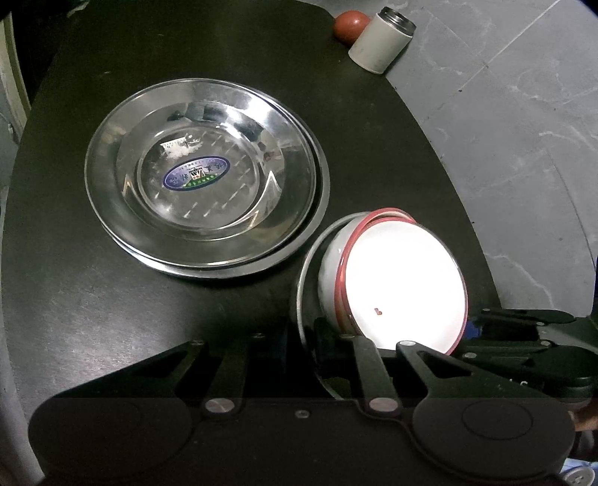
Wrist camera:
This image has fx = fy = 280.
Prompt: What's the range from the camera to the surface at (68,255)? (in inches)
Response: Approximately 5.0 in.

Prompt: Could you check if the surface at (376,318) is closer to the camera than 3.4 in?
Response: No.

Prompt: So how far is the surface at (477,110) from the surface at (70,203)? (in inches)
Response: I get 17.0 in.

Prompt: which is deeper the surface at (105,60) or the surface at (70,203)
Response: The surface at (105,60) is the farther one.

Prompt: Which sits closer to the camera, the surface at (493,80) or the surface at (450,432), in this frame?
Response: The surface at (450,432) is in front.

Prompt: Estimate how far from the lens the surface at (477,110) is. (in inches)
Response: About 10.8 in from the camera.

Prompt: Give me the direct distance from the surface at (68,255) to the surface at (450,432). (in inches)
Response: That's roughly 7.9 in.

